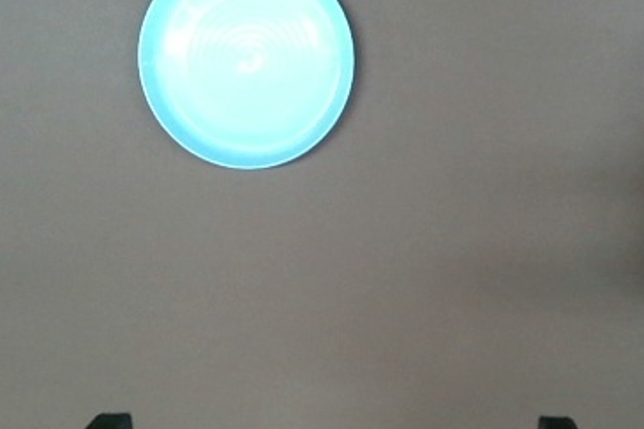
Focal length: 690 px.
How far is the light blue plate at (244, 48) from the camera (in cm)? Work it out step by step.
Actual size ≈ 18.4 cm
Opposite edges: (138, 59), (353, 59)
Apparent size = 353 - 138 = 215 px
Depth = focal length × actual size / apparent size = 690 × 18.4 / 215 = 59.1 cm
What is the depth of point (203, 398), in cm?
65.0
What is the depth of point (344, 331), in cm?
63.5
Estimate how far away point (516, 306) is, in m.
0.625
